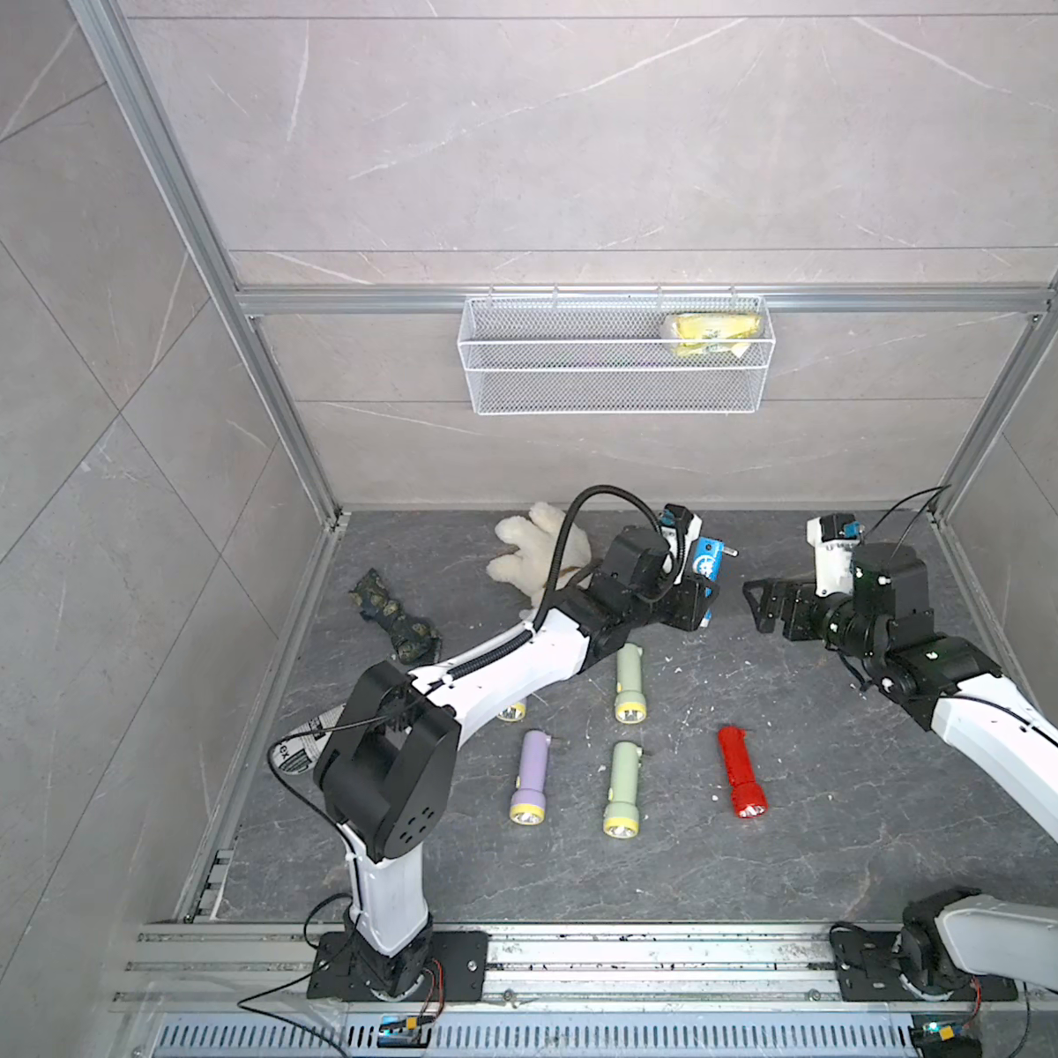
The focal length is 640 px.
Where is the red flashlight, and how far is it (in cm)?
(748, 795), 85.0 cm
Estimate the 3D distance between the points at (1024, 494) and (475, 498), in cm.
95.9
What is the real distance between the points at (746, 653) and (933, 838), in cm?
35.1
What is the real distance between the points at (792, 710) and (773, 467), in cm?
46.4
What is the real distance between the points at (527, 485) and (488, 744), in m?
0.518
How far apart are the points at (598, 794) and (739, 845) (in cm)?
19.7
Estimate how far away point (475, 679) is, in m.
0.535
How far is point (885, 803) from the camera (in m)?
0.879
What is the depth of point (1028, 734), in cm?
50.6
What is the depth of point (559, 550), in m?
0.665
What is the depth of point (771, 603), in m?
0.728
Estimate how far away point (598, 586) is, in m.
0.695
